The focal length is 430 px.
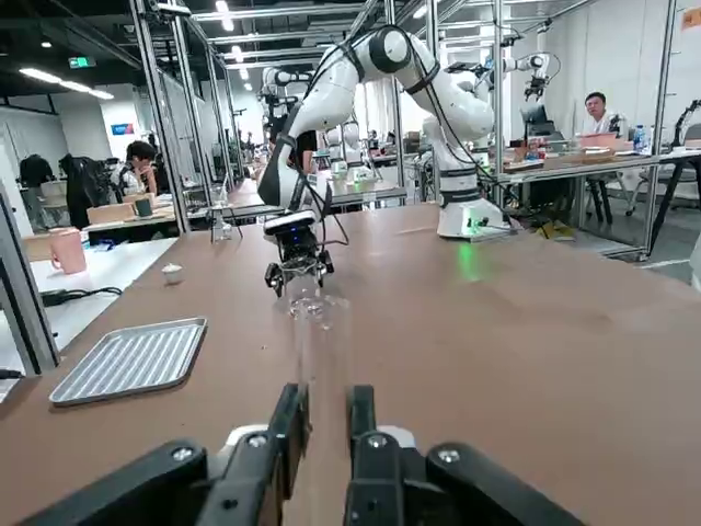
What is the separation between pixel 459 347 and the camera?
2.174ft

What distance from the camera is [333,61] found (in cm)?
94.8

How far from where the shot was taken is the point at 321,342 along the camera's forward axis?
0.145 m

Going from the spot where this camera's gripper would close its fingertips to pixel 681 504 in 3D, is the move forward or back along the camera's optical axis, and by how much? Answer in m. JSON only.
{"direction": "forward", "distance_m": 0.209}

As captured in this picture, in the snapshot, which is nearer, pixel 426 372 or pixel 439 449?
pixel 439 449

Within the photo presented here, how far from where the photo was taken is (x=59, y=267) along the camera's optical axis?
4.861ft

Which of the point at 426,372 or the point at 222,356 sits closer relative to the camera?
the point at 426,372

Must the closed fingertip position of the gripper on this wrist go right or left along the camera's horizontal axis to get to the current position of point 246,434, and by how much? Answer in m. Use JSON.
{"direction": "left", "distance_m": 0.019}

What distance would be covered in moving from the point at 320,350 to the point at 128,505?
7.2cm

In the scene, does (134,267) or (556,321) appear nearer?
(556,321)

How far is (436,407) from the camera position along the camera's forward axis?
1.731 ft

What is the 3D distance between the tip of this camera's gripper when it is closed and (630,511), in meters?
0.360

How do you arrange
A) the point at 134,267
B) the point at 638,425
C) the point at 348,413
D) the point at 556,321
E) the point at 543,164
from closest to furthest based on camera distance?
the point at 348,413, the point at 638,425, the point at 556,321, the point at 134,267, the point at 543,164

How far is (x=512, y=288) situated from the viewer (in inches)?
34.34

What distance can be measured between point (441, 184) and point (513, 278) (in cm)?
47.5

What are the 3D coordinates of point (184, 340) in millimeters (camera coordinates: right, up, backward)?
(-311, -132, -784)

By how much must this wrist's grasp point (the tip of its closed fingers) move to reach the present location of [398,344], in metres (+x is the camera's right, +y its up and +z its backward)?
(0.083, -0.073, -0.539)

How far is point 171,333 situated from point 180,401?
0.255 m

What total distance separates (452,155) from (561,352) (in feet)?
2.521

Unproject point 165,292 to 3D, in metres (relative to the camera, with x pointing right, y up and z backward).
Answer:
(-0.479, -0.059, -1.088)

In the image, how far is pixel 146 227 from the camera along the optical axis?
248.4 cm

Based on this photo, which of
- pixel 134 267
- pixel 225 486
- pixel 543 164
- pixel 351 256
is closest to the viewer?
pixel 225 486

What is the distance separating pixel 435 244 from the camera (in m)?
1.267

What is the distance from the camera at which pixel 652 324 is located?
0.668 meters

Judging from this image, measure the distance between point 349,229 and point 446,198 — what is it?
1.386 ft

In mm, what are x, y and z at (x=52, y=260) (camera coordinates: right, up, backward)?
(-1159, 34, -1625)

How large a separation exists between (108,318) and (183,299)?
6.36 inches
